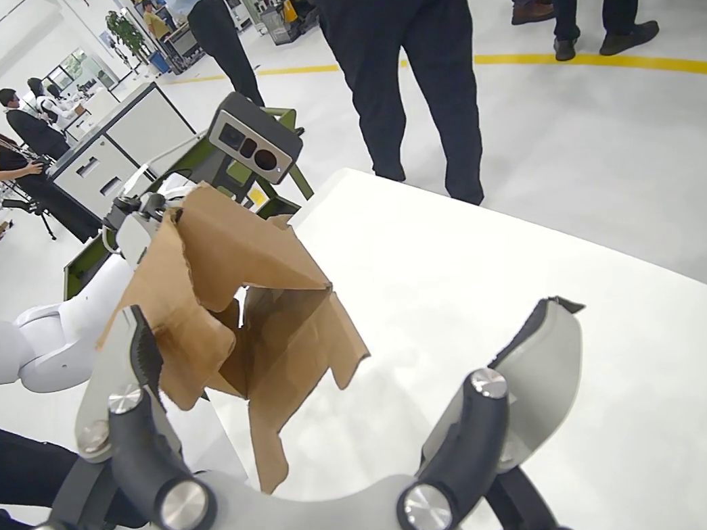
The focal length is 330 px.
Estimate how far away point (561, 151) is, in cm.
124.3
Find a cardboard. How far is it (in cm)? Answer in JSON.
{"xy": [212, 247], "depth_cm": 14.6}
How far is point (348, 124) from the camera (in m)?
2.172
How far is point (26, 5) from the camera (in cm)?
416.6
